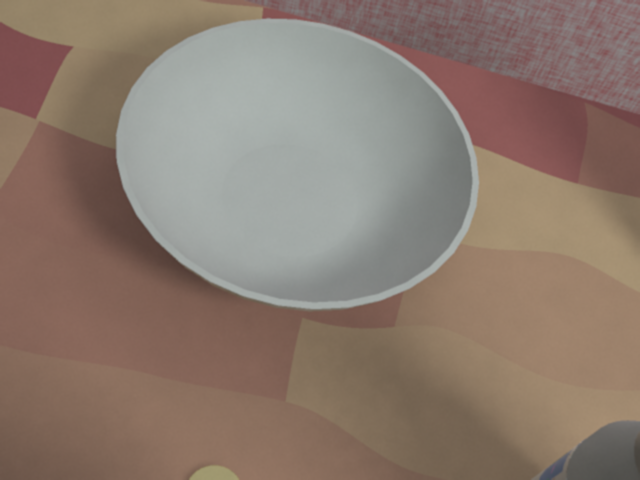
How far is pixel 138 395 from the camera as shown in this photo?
0.338 m

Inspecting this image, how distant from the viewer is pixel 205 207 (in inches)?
15.29

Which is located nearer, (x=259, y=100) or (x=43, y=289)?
(x=43, y=289)

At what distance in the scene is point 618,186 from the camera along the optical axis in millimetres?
449

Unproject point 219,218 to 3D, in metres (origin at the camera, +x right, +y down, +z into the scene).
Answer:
(-0.048, -0.010, 0.387)

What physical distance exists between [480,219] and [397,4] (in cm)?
26.9

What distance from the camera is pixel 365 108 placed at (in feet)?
1.386

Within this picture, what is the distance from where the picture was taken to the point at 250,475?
32.8cm

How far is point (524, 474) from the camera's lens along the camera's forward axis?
34.9 centimetres

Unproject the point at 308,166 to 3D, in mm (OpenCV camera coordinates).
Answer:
(-6, -37, 414)

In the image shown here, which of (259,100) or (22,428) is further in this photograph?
(259,100)

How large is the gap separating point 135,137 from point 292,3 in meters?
0.321

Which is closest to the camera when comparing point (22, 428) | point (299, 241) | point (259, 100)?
point (22, 428)

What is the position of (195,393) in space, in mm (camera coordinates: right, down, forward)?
(-52, 65, 343)

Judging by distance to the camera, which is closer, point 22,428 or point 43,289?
point 22,428

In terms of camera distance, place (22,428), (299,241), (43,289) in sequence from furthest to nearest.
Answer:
(299,241) → (43,289) → (22,428)

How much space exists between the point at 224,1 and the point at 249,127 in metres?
0.100

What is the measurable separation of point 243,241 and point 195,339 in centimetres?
5.4

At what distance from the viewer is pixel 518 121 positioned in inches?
18.22

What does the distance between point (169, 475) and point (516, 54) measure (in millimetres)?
453

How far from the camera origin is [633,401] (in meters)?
0.378

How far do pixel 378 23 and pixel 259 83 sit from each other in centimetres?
25.6

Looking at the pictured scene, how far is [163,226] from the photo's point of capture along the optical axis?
0.354 meters
